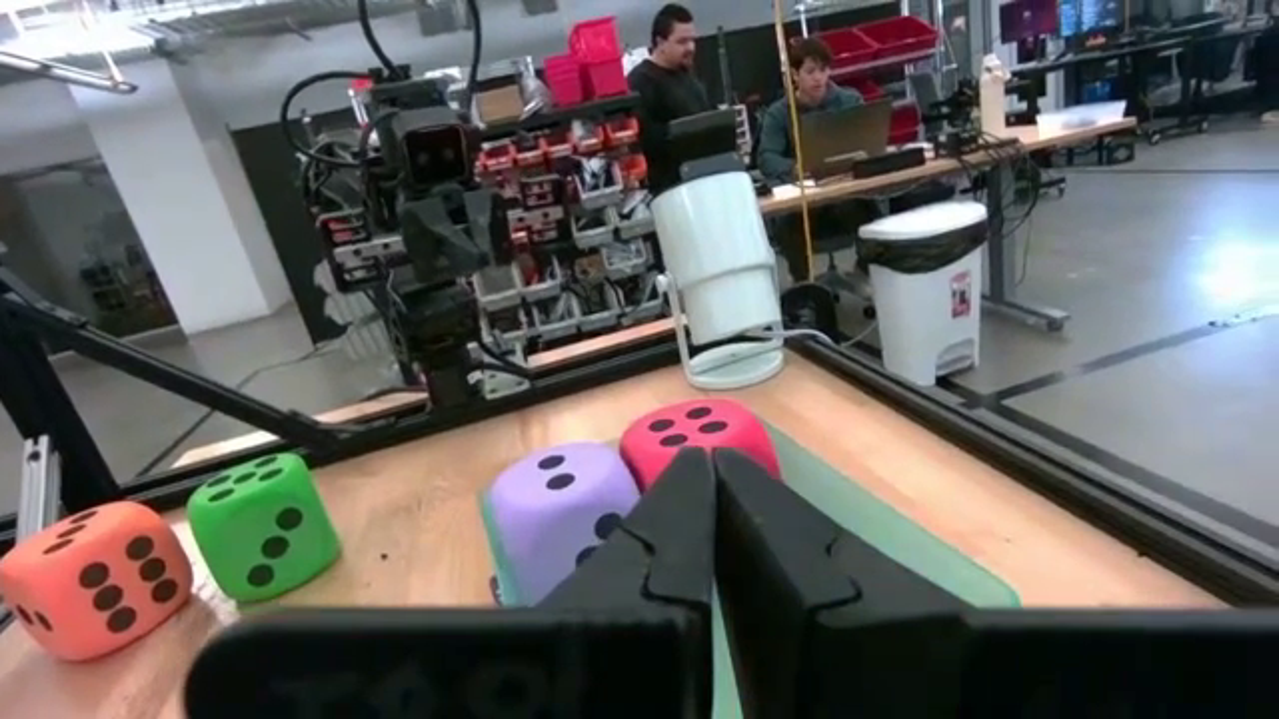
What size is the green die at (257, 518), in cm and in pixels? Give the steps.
True span ≈ 9.6 cm
Edge pixels: (236, 469), (288, 590)
Apparent span = sqrt((288 - 236)^2 + (590 - 469)^2) = 132 px
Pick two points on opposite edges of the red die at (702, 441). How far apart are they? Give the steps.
True span ≈ 8.6 cm
Edge pixels: (622, 449), (767, 436)
Apparent span = sqrt((767 - 622)^2 + (449 - 436)^2) = 146 px
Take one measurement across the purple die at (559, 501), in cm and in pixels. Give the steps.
True span ≈ 8.4 cm
Edge pixels: (504, 552), (617, 450)
Apparent span = sqrt((617 - 504)^2 + (552 - 450)^2) = 152 px
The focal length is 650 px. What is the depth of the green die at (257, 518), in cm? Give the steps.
Depth = focal length * true span / apparent span = 650 * 9.6 / 132 = 47.3 cm
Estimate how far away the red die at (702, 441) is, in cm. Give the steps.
Depth = focal length * true span / apparent span = 650 * 8.6 / 146 = 38.3 cm
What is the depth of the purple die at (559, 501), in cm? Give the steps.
Depth = focal length * true span / apparent span = 650 * 8.4 / 152 = 35.9 cm
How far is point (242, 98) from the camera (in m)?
4.72
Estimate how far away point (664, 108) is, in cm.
231.1
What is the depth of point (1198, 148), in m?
4.92
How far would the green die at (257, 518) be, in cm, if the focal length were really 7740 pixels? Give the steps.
Depth = focal length * true span / apparent span = 7740 * 9.6 / 132 = 562.9 cm
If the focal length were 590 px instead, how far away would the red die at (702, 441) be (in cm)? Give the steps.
Depth = focal length * true span / apparent span = 590 * 8.6 / 146 = 34.8 cm
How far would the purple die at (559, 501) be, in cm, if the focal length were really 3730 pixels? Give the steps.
Depth = focal length * true span / apparent span = 3730 * 8.4 / 152 = 206.1 cm
